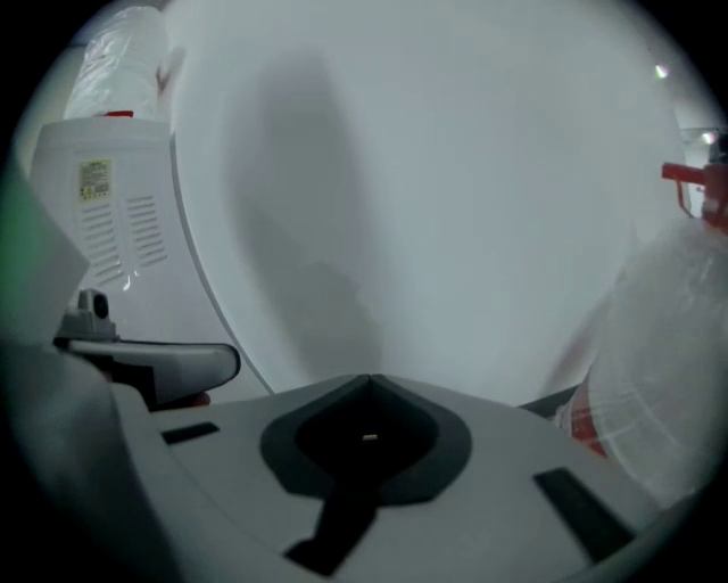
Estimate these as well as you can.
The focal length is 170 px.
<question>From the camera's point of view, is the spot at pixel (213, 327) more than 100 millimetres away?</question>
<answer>Yes.</answer>
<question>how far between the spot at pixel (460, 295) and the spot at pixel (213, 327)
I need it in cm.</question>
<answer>42.2 centimetres.</answer>
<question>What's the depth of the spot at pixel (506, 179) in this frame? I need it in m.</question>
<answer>0.126 metres.</answer>
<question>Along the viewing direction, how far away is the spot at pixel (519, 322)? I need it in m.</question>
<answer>0.181 metres.</answer>
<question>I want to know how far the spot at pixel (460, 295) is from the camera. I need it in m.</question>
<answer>0.185 metres.</answer>
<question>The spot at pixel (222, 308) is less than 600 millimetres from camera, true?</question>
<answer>Yes.</answer>
